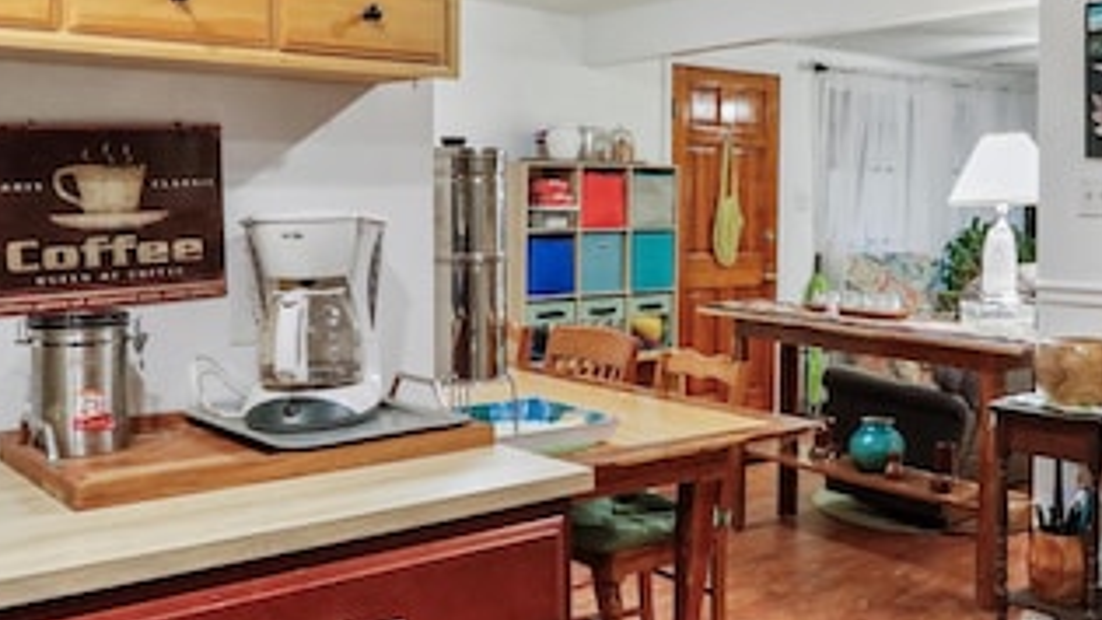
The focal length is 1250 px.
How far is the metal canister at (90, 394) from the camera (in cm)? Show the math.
Endpoints: (83, 309), (83, 459)
Real size ≈ 20.0 cm
Apparent size = 459 - 309 = 150 px
Distance from the camera = focal length * real size / apparent size = 1250 * 20.0 / 150 = 166.7 cm
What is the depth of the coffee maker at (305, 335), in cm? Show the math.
Endpoints: (298, 216), (298, 428)
Real size ≈ 32.2 cm
Apparent size = 428 - 216 = 212 px
Distance from the camera = focal length * real size / apparent size = 1250 * 32.2 / 212 = 189.9 cm
